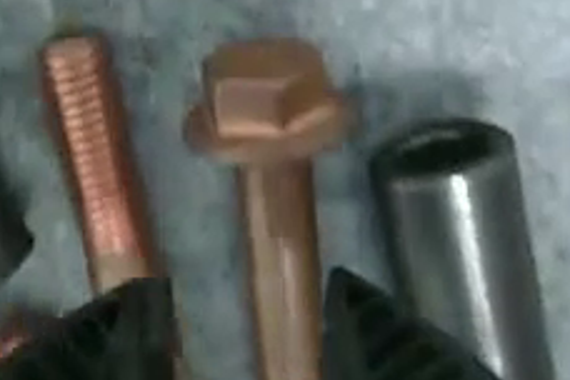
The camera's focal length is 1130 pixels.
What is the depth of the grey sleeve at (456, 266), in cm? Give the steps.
Physical size ~ 1.6 cm
Edge pixels: (397, 277), (533, 253)
Size in pixels = sqrt((533 - 397)**2 + (277 - 253)**2) = 138 px
Depth = focal length * physical size / size in pixels = 1130 * 1.6 / 138 = 13.1 cm
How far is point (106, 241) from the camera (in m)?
0.14
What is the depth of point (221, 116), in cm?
13.1
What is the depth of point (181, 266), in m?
0.15
